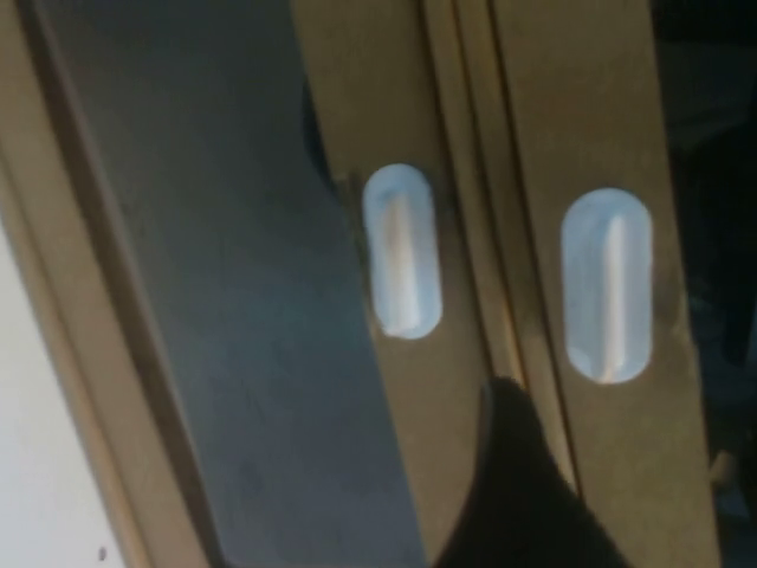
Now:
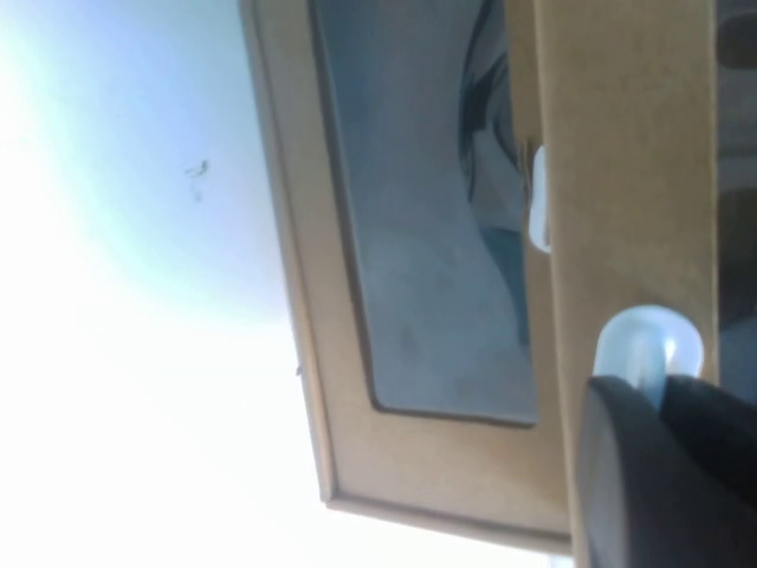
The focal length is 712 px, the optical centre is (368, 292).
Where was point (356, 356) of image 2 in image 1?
[186, 504]
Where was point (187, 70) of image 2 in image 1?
out of view
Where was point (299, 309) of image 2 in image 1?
[97, 447]
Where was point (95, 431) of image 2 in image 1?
out of view
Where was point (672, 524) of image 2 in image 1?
on the gripper
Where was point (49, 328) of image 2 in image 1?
out of view
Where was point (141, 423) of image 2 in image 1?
out of view
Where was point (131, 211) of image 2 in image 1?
out of view
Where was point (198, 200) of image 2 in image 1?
out of view
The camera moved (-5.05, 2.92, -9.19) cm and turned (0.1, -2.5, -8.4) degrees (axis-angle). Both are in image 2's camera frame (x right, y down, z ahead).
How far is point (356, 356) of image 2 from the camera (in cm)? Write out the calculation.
Same point in image 1: (186, 504)
Lens distortion: small
With the camera's turn undone = (186, 504) rotated by (-0.1, 2.5, 8.4) degrees = (190, 477)
Shift in x = 190 − 356 = -166 px
Pixels from centre = 190 − 368 = -178 px
Depth = (focal length × move right − pixels from centre × move ahead) / shift = (712 × (-5.05) − (-178) × (-9.19)) / (-166) = (-3595.6 − 1635.82) / (-166) = -5231.42 / (-166) = 31.5 cm
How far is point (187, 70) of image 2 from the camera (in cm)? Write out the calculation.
Same point in image 1: out of view, so can't triangulate
Depth ≈ 26.7 cm
